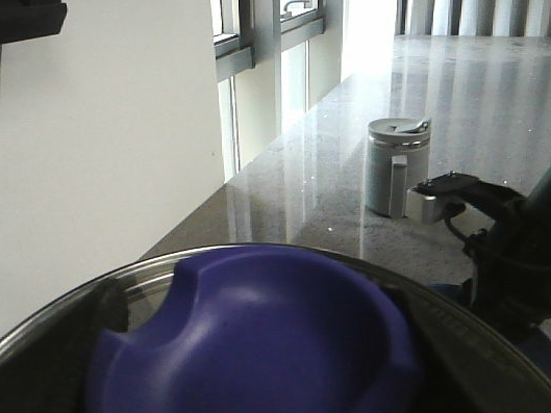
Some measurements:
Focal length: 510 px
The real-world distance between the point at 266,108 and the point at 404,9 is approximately 38.3 inches.
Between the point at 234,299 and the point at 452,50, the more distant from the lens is the point at 452,50.
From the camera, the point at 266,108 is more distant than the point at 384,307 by 62.7 inches.
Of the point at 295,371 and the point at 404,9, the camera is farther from the point at 404,9.
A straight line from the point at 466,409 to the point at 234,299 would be 1.7 inches long.
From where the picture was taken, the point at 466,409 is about 3.0 inches away.
